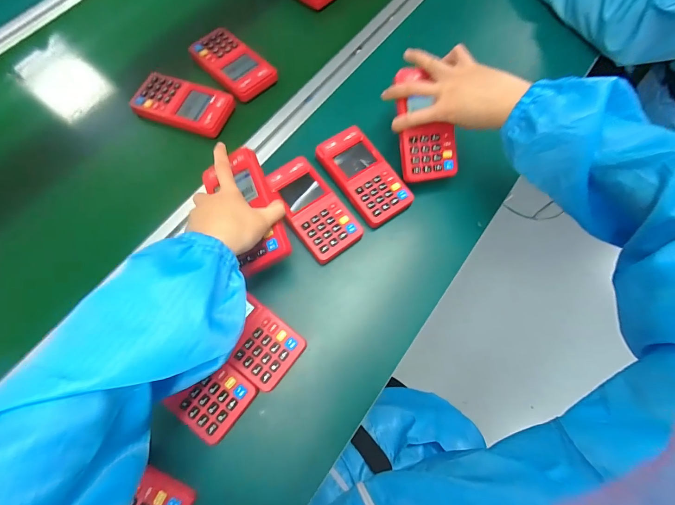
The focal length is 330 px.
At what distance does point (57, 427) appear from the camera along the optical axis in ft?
0.603

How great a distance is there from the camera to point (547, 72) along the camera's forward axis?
601 millimetres

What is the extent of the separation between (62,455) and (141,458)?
0.082 m

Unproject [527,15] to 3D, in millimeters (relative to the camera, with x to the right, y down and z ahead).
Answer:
(340, -425, 590)

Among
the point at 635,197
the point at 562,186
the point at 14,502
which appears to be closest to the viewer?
the point at 14,502

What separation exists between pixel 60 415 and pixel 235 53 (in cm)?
50.7

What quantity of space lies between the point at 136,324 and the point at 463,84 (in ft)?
1.276

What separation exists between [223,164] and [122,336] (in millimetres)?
201

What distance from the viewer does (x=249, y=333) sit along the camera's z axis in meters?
0.367

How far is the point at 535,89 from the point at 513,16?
406 mm

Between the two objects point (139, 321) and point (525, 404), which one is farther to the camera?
point (525, 404)

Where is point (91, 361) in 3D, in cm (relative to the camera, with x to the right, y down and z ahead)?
(-14.9, 6.6, 19.8)

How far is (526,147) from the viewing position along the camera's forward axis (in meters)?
0.339

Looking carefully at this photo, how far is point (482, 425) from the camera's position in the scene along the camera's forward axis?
975 millimetres

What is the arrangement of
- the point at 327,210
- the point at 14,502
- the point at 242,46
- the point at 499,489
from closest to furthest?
the point at 14,502, the point at 499,489, the point at 327,210, the point at 242,46

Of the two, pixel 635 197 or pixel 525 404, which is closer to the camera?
pixel 635 197

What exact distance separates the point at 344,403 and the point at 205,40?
616mm

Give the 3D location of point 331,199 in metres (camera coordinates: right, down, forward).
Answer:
(-0.008, -0.068, 0.422)

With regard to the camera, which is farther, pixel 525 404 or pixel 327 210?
pixel 525 404

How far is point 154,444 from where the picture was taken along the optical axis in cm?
33.7

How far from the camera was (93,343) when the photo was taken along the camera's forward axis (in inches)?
8.00

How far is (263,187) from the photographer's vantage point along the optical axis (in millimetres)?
357

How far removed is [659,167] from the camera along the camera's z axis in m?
0.274
